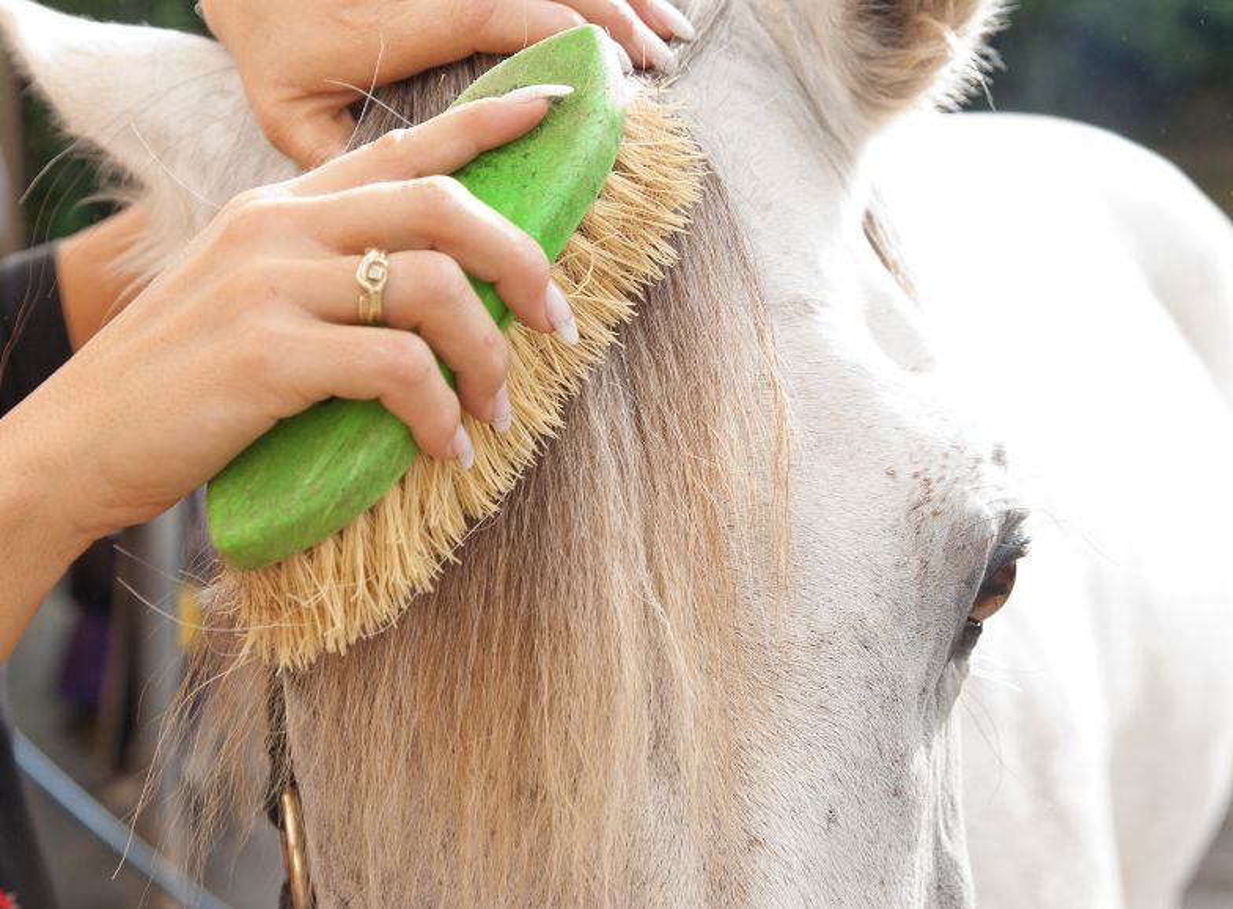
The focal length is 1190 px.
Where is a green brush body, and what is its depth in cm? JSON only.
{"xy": [367, 436], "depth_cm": 31.6}
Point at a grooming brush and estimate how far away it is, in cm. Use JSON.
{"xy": [367, 464], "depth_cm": 31.4}
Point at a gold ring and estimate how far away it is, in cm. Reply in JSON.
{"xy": [371, 285], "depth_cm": 30.5}
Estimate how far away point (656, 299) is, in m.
0.365
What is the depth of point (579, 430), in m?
0.354
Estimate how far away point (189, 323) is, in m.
0.321
